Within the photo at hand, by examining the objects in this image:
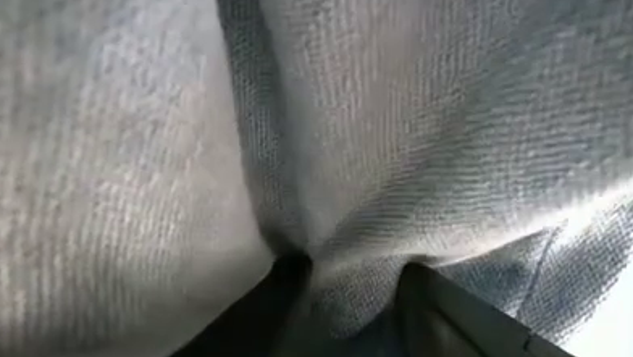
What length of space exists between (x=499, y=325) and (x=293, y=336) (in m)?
0.032

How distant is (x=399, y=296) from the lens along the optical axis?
0.343 feet

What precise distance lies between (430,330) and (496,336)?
1.5cm

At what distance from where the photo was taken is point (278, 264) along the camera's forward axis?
102mm

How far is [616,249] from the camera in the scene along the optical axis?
11.3 centimetres

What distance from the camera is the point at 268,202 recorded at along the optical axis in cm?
9.2

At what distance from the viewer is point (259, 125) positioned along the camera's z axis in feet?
0.278

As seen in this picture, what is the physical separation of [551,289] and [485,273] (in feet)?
0.049

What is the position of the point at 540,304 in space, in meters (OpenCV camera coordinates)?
(0.048, 0.027, 0.114)

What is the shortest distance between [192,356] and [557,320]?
3.29 inches

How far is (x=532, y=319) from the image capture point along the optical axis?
113 mm

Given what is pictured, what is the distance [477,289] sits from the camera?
0.369 feet

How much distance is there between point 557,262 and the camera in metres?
0.114

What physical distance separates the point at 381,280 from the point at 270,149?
0.118 feet

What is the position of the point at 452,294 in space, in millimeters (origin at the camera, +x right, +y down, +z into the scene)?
(23, 20, 88)

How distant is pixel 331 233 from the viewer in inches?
3.76

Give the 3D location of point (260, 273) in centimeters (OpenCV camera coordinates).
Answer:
(-1.1, 1.8, 9.8)
